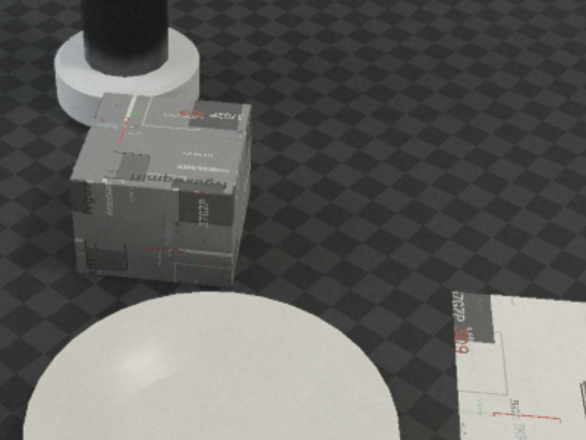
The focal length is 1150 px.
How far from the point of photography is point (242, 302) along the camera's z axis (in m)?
0.650

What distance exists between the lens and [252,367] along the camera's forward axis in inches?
24.97

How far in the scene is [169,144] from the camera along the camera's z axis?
26.63 inches

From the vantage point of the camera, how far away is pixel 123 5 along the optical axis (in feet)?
2.496

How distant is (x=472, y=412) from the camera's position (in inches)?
24.60

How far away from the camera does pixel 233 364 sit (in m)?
0.636

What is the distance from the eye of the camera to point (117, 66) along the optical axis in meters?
0.792

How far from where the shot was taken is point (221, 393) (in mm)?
620

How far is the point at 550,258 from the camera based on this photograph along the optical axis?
72.5cm
